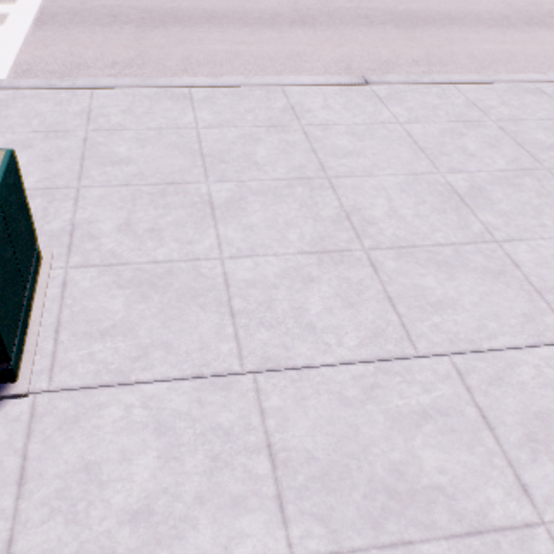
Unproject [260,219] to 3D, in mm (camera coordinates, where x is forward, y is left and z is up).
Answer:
(5104, 160, 524)

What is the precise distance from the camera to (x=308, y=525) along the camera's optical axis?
9.52 ft

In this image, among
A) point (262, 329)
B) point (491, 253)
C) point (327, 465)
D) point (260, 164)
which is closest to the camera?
point (327, 465)

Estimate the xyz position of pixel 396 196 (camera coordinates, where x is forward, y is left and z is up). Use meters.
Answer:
(5.59, -1.18, 0.79)

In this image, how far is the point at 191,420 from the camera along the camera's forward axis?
3.35 meters

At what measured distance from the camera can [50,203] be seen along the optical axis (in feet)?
16.6

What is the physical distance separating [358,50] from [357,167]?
483cm

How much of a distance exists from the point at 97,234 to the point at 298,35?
7.24 metres

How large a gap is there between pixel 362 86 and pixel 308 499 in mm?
6268

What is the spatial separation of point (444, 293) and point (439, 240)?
0.75 m

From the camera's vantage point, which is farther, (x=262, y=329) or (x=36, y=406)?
(x=262, y=329)

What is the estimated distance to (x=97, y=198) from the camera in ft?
17.0

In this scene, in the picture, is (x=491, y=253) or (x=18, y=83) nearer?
(x=491, y=253)

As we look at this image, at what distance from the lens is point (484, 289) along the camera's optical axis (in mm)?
4543

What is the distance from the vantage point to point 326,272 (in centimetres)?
456

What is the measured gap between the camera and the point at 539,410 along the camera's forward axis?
3640 mm

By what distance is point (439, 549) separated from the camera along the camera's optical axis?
2.86 metres

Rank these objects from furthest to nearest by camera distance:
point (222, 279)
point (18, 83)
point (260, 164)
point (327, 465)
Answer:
point (18, 83), point (260, 164), point (222, 279), point (327, 465)

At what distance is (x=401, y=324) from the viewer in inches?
163

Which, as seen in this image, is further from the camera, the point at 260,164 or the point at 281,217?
the point at 260,164

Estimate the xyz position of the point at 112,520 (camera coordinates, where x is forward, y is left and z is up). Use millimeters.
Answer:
(2830, 872, -1290)

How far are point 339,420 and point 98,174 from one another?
358 cm

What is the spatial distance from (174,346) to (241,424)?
782 millimetres
